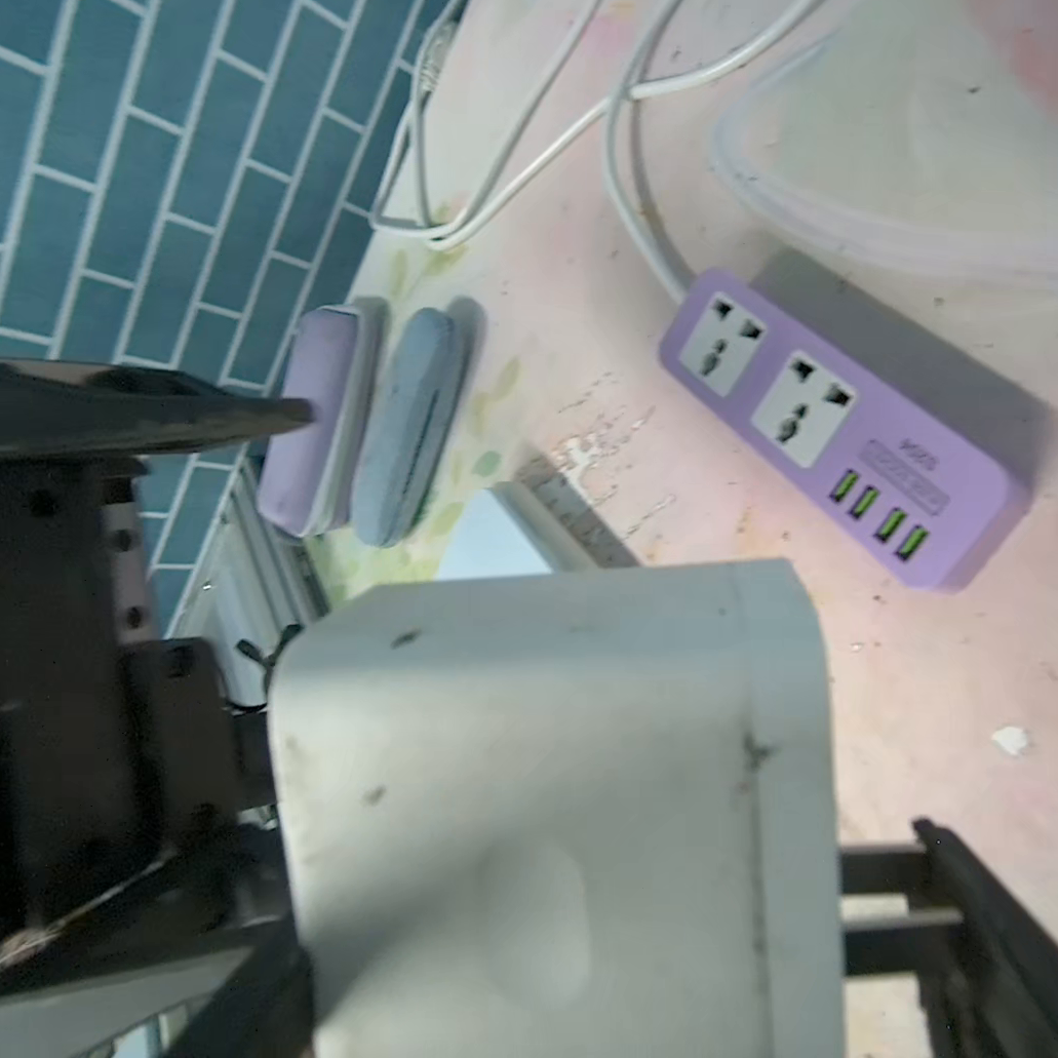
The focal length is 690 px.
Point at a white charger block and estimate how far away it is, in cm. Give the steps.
Location: (554, 749)
Edges: (284, 839), (834, 808)
Size in the image = √((834 - 284)² + (839 - 808)²) = 551 px
True size ≈ 5.6 cm
Depth = focal length · true size / size in the image = 690 · 5.6 / 551 = 7.0 cm
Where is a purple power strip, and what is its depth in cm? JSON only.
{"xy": [910, 488], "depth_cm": 24.2}
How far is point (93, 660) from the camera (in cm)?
15.1
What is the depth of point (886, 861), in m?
0.091
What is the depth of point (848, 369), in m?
0.263
